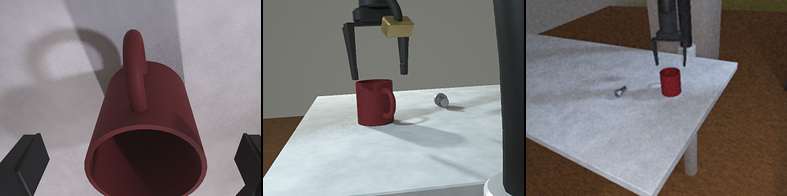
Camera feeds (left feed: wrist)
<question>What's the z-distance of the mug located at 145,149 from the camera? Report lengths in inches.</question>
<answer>The mug located at 145,149 sits about 7.3 in away.</answer>
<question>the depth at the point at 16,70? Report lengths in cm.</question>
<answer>It's roughly 18.8 cm from the lens.</answer>
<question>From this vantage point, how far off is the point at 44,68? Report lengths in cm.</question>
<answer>Roughly 18.5 cm.</answer>
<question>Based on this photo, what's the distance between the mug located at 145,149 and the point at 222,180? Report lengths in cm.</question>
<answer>Around 12.7 cm.</answer>
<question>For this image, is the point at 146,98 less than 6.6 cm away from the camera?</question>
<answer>no</answer>
